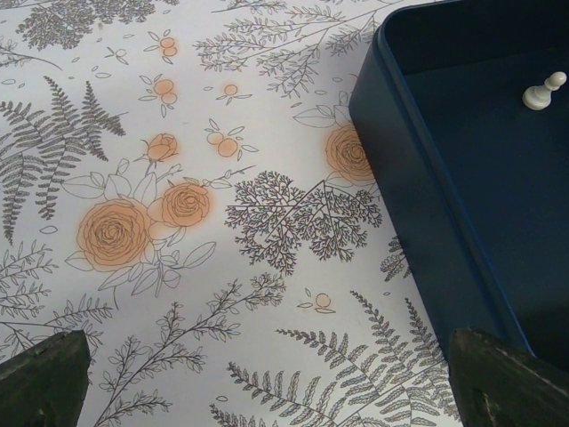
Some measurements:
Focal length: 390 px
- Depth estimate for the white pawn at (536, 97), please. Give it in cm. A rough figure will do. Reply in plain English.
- It's roughly 24 cm from the lens.
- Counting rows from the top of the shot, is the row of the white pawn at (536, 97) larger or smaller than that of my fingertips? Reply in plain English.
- The row number is smaller for the white pawn at (536, 97).
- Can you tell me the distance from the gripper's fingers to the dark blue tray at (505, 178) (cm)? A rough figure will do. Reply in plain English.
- Looks like 20 cm.
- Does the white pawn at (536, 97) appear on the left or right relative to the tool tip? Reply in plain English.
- I'm going with right.
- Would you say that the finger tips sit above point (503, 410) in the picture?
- Yes.
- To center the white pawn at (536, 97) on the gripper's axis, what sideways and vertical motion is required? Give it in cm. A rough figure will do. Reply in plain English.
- Move the gripper 17 cm right and 4 cm up.
